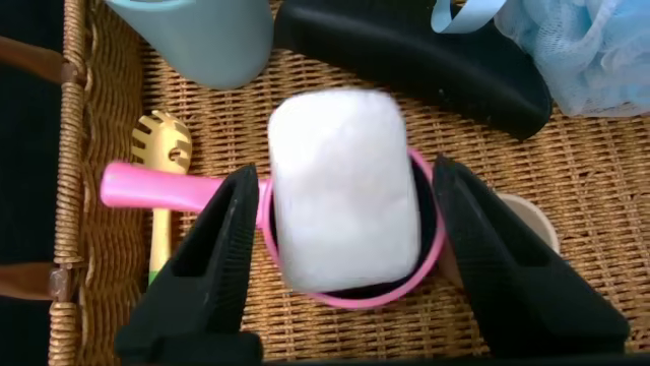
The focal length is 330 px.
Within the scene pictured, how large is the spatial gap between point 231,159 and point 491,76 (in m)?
0.17

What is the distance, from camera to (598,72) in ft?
0.59

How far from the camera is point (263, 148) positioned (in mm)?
228

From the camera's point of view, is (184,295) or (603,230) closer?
(184,295)

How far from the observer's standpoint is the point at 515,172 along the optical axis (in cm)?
22.2

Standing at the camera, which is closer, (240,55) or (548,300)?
(548,300)

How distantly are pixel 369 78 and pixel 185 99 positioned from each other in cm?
13.1

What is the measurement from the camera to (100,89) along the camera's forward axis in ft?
0.61

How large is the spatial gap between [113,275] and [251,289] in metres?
0.08

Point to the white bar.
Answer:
(343,188)

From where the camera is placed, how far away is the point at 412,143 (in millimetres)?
227

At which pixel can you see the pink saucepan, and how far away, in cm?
[151,186], 15.3 cm

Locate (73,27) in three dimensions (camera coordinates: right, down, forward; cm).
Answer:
(-13.1, -8.2, 17.4)

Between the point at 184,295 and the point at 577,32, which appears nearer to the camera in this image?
the point at 184,295

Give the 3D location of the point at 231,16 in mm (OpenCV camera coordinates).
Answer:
(-43, -82, 162)

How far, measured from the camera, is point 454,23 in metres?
0.18

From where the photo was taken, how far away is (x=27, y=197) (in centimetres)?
22.5

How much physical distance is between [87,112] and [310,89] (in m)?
0.14

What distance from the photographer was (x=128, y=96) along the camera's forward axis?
213mm
